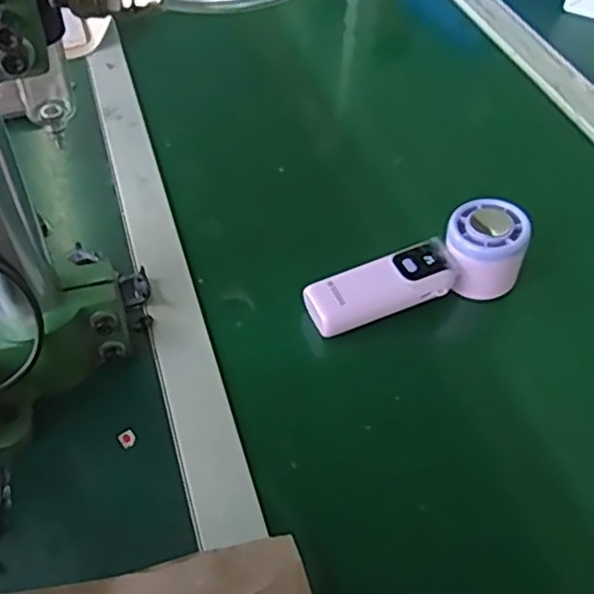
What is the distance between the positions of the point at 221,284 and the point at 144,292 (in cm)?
6.1

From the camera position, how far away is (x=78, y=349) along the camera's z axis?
0.456 meters

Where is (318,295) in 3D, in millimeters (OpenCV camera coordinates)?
(15, 0, 506)

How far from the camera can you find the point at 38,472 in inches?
16.65

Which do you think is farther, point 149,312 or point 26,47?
point 149,312

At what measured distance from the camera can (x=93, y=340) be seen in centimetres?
46.1

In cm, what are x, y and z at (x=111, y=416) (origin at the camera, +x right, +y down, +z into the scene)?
(-12.5, 8.1, 45.0)

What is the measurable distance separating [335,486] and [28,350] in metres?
0.250

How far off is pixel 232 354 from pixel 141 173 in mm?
226

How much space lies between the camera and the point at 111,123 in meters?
0.674

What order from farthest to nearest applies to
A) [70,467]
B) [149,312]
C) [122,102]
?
[122,102] > [149,312] > [70,467]

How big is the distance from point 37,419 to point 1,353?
5.5cm

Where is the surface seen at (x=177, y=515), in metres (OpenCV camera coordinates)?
(-0.073, 0.134, 0.408)

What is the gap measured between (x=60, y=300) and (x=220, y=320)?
0.410ft

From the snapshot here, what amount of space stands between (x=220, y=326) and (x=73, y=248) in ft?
0.458

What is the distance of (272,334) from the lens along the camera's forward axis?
52.2cm

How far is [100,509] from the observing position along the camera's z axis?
411mm

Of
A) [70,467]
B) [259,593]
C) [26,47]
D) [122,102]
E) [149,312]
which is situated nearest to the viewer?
[26,47]

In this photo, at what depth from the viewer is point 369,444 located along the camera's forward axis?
523 mm

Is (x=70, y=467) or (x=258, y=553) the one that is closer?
(x=258, y=553)

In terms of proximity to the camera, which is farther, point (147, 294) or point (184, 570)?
point (147, 294)

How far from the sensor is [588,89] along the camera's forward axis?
73.9 centimetres

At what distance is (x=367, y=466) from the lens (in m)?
0.523
